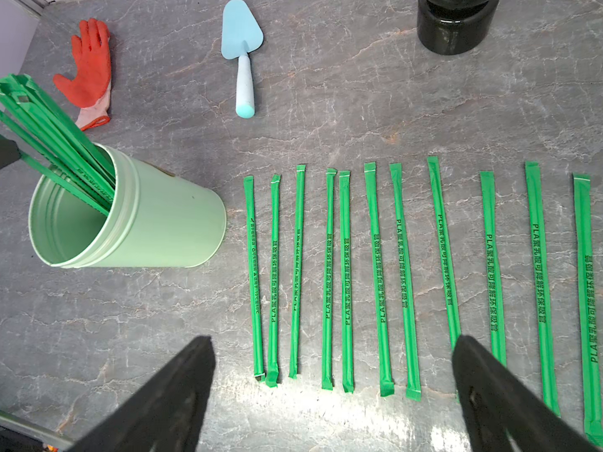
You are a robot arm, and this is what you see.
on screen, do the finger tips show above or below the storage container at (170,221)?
In the frame, the finger tips are below the storage container at (170,221).
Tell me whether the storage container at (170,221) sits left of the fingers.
yes
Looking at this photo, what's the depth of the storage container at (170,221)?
Looks like 12.0in.
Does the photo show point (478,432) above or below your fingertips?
Point (478,432) appears below the fingertips in the photo.
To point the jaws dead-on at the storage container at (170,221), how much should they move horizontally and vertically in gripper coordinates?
The gripper should go 6.9in to the left and 2.8in down.
